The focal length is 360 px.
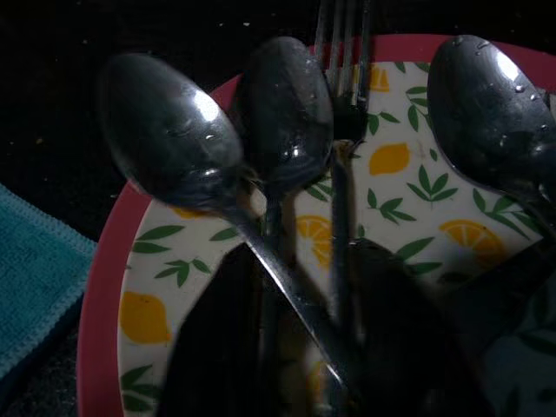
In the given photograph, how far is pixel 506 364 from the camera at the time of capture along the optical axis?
0.303 feet

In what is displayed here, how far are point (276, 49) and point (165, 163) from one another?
58 mm

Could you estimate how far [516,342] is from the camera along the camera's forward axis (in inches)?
3.70

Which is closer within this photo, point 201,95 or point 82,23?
point 201,95

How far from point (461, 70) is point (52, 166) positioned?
171 mm

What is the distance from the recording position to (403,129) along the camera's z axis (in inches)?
5.35

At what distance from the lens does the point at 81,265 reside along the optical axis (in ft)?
0.411

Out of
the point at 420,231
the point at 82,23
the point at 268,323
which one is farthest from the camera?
the point at 82,23

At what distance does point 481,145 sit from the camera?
0.120 meters

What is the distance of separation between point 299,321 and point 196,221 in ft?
0.165

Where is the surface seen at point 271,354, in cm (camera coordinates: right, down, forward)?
(-0.3, 4.2, 9.7)

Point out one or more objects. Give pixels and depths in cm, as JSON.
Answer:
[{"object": "fork", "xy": [343, 104], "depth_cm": 13.4}]

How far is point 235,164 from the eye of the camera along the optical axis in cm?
11.3

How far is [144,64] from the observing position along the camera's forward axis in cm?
11.1

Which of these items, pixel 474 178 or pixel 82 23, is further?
pixel 82 23

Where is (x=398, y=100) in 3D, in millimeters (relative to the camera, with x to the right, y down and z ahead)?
(46, -40, 141)

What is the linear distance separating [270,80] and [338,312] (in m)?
0.079

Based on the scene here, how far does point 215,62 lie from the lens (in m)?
0.183
